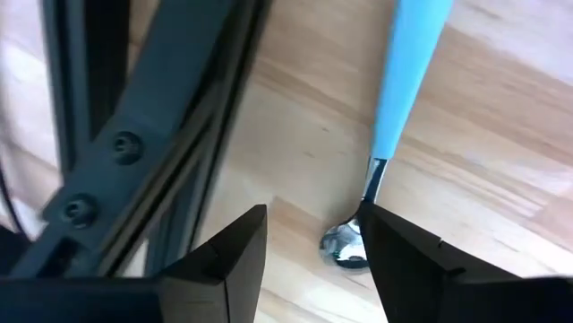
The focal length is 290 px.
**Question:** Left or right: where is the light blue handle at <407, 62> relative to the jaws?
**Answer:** Right.

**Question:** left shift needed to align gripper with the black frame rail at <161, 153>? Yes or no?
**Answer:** Yes.

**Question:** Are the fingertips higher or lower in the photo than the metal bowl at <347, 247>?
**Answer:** Higher.

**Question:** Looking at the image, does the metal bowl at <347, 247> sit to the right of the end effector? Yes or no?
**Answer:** Yes.

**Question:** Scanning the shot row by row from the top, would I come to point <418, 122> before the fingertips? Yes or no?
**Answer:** Yes.

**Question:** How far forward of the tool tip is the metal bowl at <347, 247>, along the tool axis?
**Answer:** 0.4 inches.

